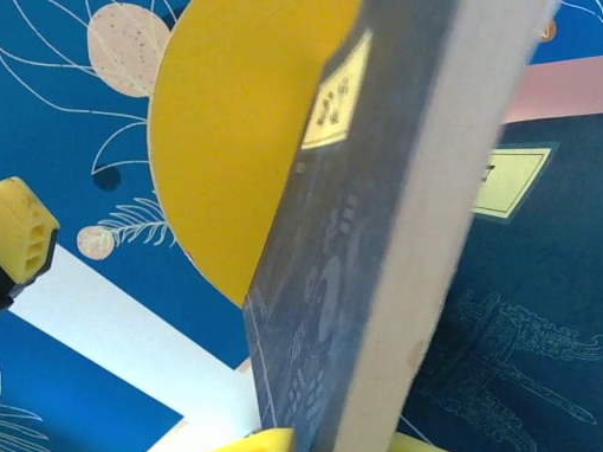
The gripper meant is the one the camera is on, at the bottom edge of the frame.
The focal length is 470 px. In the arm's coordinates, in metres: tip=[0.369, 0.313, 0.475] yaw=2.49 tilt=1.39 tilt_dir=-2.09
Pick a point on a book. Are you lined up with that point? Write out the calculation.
Book: pixel (344, 301)
Where the gripper would land if lowered straight down: (329, 450)
Gap right in the image ~ 0.022 m
Gap up in the image ~ 0.008 m
Image right, in the arm's axes = (cos(yaw), sin(yaw)) = (cos(2.49), sin(2.49)) = (-0.795, 0.606)
Image up, in the arm's axes = (-sin(yaw), cos(yaw)) = (-0.606, -0.795)
Move = gap right * image right + gap up * image up = 0.022 * (-0.795, 0.606) + 0.008 * (-0.606, -0.795) = (-0.022, 0.007) m
Goal = tip + move = (0.369, 0.313) + (-0.022, 0.007) = (0.347, 0.320) m
Length of the move = sqrt((-0.022)**2 + 0.007**2) = 0.023 m
Lined up (within 0.02 m)? 0.023 >= 0.02, so no
